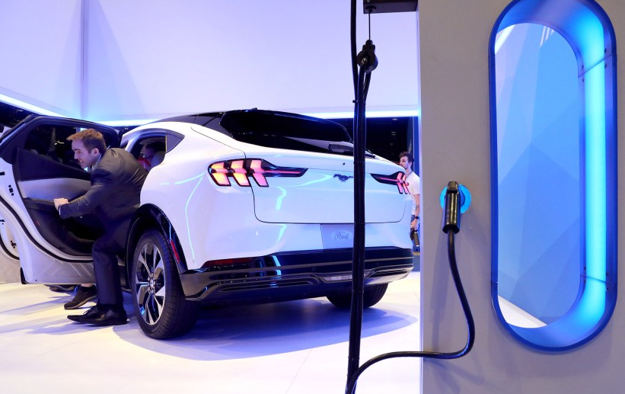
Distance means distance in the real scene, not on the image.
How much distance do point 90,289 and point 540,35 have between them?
4058 mm

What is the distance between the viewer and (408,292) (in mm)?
5455

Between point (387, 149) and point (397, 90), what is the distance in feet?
3.10

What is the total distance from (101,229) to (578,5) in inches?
152

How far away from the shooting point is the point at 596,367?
150 cm

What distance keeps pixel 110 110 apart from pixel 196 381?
7.50 metres

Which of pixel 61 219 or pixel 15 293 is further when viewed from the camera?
pixel 15 293

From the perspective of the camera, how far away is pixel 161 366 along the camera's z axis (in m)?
2.73

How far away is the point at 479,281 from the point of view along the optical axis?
4.98 ft

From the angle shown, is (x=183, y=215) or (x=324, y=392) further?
(x=183, y=215)

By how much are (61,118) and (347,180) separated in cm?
231

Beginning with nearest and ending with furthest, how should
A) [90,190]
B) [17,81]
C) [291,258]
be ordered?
[291,258] → [90,190] → [17,81]

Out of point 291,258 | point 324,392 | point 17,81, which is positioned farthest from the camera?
point 17,81

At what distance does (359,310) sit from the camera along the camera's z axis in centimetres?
155

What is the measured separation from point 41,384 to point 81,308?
233cm

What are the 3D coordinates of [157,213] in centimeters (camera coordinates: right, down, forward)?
(-93, 10, 325)

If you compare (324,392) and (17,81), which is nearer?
(324,392)

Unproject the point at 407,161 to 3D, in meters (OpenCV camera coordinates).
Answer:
(1.39, -0.51, 7.92)

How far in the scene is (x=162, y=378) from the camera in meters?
2.51

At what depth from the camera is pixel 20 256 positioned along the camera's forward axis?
398 centimetres

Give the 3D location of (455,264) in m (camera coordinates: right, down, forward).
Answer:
(0.38, 0.18, 1.45)

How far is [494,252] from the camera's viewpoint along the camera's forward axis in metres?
1.52

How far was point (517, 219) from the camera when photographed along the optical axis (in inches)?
163
